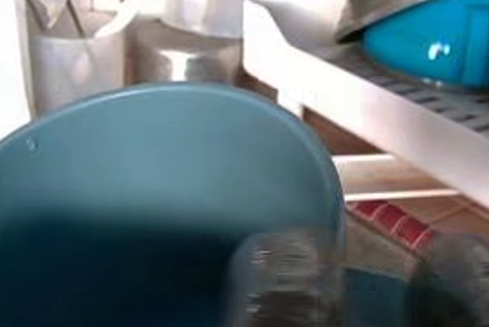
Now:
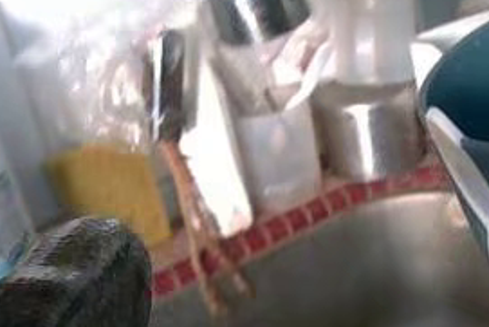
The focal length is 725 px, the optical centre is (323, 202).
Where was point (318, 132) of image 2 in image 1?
[129, 70]
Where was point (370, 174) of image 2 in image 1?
hidden
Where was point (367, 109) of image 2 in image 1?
[187, 57]
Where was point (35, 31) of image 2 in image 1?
out of view
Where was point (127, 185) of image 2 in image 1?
out of view
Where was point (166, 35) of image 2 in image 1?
out of view
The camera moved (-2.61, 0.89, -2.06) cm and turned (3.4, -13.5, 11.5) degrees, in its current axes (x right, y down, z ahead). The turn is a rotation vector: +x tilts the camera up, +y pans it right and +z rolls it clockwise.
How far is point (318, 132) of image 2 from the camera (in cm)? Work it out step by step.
Same point in image 1: (129, 70)
Lens distortion: small
Without the rotation = (129, 70) rotated by (-3.4, 13.5, -11.5) degrees = (287, 141)
Shift in x = 287 - 318 = -31 px
Pixels from centre = 287 - 323 = -36 px
Depth = (focal length · move right - pixels from centre · move ahead) / shift = (725 · (-2.61) - (-36) · (-2.06)) / (-31) = (-1892.25 - 74.16) / (-31) = -1966.41 / (-31) = 63.4 cm
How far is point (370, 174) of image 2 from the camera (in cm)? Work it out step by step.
Same point in image 1: hidden, so can't triangulate
Depth by eye ≈ 61.2 cm
